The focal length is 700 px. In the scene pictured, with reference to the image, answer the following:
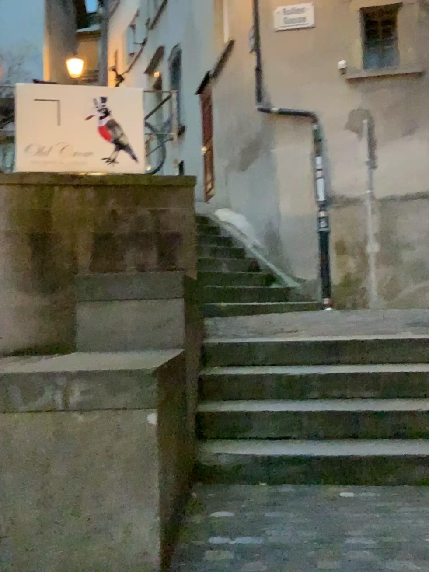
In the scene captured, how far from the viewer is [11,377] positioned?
2.17 meters

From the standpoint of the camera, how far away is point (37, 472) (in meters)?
2.11

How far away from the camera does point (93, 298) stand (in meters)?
3.16

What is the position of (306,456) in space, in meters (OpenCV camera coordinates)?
(0.44, 0.81, 3.34)

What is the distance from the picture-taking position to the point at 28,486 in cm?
211

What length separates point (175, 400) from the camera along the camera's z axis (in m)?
2.75

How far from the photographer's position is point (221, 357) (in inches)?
169

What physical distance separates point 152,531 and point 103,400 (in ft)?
1.34

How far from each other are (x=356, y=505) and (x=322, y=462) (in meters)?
0.45

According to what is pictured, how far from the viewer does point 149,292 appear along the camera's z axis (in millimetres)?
3121

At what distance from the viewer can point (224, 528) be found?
2643 millimetres

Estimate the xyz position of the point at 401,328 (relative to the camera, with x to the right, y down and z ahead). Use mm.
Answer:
(1150, 261, 4295)

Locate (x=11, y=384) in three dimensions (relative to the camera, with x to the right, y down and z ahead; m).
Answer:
(-0.62, 0.30, 2.15)

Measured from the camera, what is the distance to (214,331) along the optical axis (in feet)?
15.2
